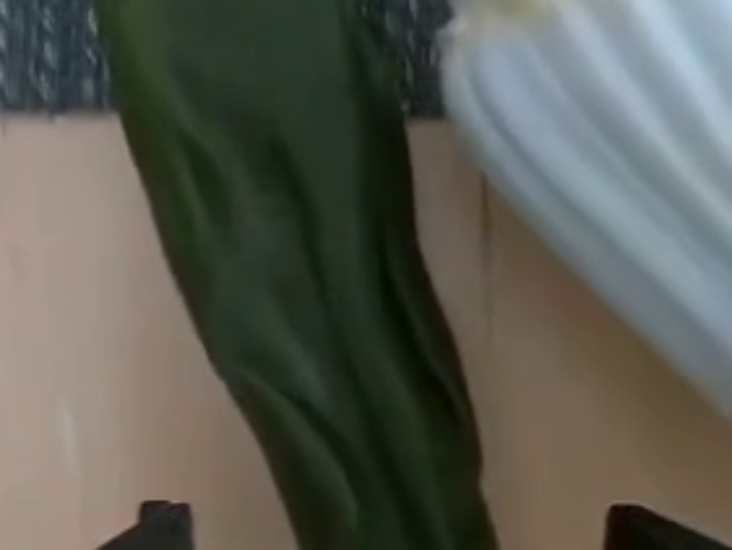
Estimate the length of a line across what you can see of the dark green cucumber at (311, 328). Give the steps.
Real size: about 3.2 cm
Edge pixels: (206, 352), (435, 300)
Size in the image = sqrt((435 - 206)^2 + (352 - 300)^2) = 235 px
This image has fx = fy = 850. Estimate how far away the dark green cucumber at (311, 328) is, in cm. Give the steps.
Depth = focal length * real size / size in the image = 850 * 3.2 / 235 = 11.6 cm
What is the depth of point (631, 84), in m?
0.09
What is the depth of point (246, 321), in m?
0.11
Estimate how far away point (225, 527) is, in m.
0.13
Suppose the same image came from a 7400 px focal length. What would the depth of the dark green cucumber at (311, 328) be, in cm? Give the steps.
Depth = focal length * real size / size in the image = 7400 * 3.2 / 235 = 100.8 cm
